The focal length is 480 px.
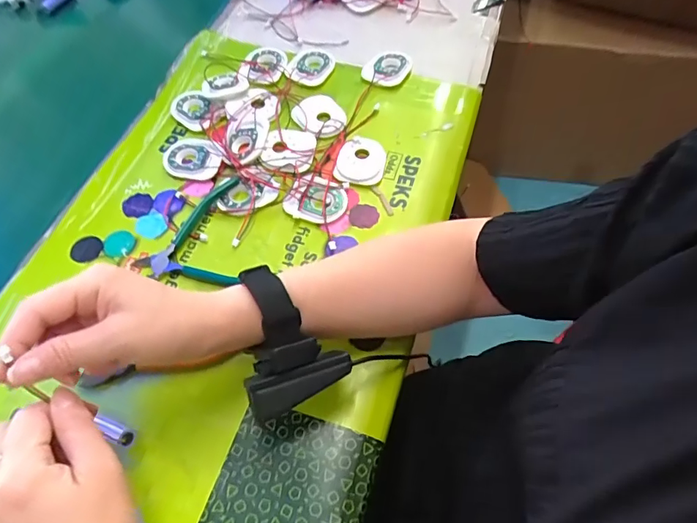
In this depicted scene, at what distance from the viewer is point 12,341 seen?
0.869 feet

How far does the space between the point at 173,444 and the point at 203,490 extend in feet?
0.130

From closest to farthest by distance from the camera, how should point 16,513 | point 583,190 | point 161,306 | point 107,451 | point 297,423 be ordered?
1. point 16,513
2. point 107,451
3. point 161,306
4. point 297,423
5. point 583,190

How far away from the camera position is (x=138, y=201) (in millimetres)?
465

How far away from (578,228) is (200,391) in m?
0.291

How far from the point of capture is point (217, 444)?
14.16 inches

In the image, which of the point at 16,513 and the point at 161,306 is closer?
the point at 16,513

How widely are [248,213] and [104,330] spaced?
0.658ft

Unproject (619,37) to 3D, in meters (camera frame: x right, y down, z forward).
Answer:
(0.648, -0.535, 1.151)

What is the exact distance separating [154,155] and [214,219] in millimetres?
110

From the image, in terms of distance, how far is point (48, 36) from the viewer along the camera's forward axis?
27.63 inches

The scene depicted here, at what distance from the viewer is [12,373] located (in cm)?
26.0

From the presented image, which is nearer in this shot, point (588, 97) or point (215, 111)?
point (215, 111)

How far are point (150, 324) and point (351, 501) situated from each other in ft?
0.596

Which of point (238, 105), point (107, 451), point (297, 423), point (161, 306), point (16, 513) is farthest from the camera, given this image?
point (238, 105)

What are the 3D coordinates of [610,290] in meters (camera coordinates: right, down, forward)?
(0.141, 0.016, 0.259)

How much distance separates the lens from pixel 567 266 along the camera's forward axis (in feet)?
0.976

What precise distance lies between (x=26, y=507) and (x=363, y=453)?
203 mm

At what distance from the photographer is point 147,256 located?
0.427m

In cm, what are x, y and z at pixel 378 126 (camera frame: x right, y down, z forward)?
(3.1, -14.1, 50.2)

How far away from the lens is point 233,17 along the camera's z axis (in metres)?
0.613

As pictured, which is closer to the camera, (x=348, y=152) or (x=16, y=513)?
(x=16, y=513)

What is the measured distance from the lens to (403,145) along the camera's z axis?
49.6 cm
